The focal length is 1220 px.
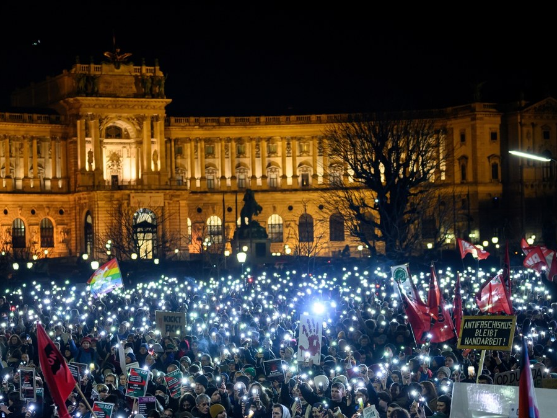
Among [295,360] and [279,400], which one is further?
[295,360]

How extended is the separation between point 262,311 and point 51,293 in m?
14.3

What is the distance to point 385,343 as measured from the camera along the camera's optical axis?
81.6 feet

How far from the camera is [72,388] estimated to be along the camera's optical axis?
16.6m

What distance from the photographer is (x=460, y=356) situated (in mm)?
23385

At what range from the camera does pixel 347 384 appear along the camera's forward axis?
18.5 meters

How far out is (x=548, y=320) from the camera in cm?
2734

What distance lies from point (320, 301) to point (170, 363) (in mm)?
9828

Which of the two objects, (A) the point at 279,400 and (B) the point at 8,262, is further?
(B) the point at 8,262

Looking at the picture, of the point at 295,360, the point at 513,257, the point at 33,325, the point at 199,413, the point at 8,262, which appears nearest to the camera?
the point at 199,413

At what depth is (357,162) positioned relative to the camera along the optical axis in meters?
68.4

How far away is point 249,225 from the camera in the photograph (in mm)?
77234

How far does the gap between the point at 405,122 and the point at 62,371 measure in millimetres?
59634

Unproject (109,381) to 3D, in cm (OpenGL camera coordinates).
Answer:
(-279, -285, -2005)

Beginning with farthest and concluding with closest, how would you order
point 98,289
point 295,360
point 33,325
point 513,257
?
point 513,257, point 98,289, point 33,325, point 295,360

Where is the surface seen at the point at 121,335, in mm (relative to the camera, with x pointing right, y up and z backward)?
(-3609, -2906, -27835)

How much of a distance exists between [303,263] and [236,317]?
32134 millimetres

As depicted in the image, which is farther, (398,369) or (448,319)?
(448,319)

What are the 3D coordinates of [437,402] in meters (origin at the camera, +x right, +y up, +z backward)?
(2.16, -2.63, -16.56)

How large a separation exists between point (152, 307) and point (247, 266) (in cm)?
3041

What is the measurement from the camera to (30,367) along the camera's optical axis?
20017 mm

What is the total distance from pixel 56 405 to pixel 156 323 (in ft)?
34.8

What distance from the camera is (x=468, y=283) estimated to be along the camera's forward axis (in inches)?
1654
